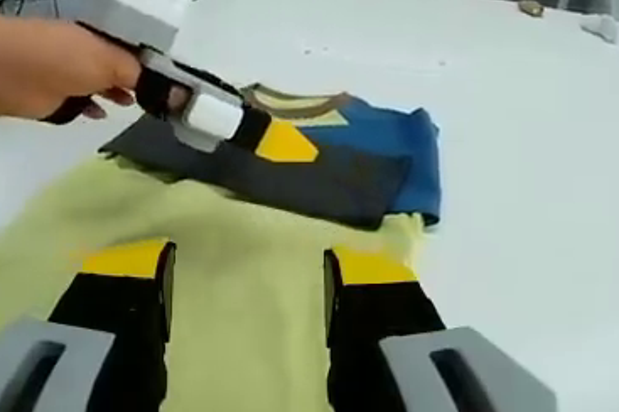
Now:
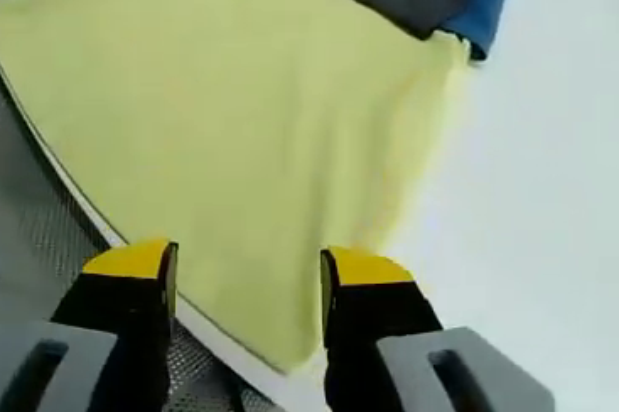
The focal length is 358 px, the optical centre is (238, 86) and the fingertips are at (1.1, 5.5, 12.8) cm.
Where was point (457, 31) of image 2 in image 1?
[406, 208]
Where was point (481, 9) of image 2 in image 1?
[421, 172]
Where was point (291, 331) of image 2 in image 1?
out of view
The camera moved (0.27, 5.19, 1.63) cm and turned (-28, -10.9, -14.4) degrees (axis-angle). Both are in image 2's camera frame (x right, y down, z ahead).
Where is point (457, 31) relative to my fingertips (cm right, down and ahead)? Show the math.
Match in image 1: (406, 208)
Lens distortion: too large to triangulate
Depth by eye ≈ 22.9 cm
Right of the camera ≈ 16.5 cm
Down from the camera ≈ -4.1 cm
Offset = (right, down, depth) - fingertips = (16.5, -4.1, 22.9) - (1.1, 5.5, 12.8) = (15.4, -9.6, 10.1) cm
Would closing now pinch that exact spot? no
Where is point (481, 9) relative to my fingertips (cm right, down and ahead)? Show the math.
Match in image 1: (421, 172)
Lens distortion: too large to triangulate
Depth by eye ≈ 24.2 cm
Right of the camera ≈ 20.2 cm
Down from the camera ≈ -6.4 cm
Offset = (right, down, depth) - fingertips = (20.2, -6.4, 24.2) - (1.1, 5.5, 12.8) = (19.1, -11.9, 11.4) cm
Would closing now pinch that exact spot? no
